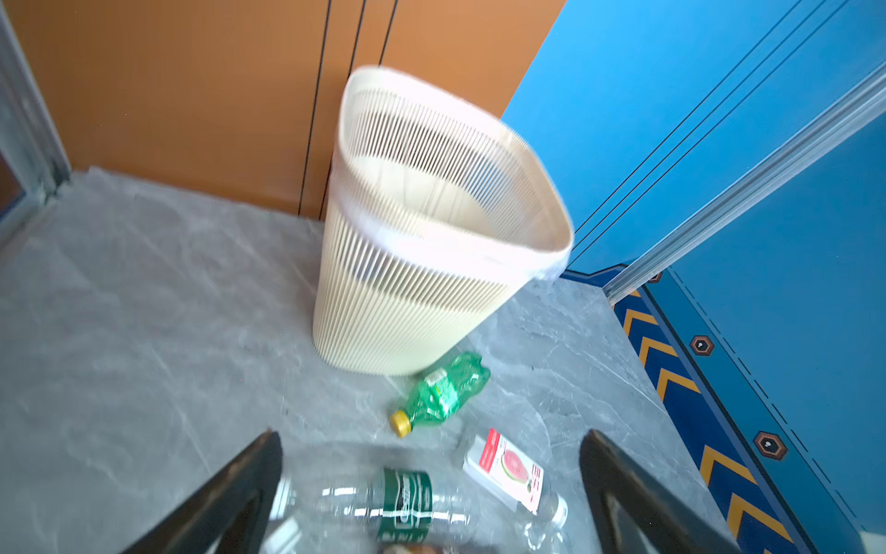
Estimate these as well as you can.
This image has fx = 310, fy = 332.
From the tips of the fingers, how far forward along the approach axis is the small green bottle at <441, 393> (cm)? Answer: Still 25.0 cm.
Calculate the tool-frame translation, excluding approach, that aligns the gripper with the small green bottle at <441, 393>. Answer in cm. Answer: It's 1.6 cm to the right and 24.3 cm down in the gripper's frame.
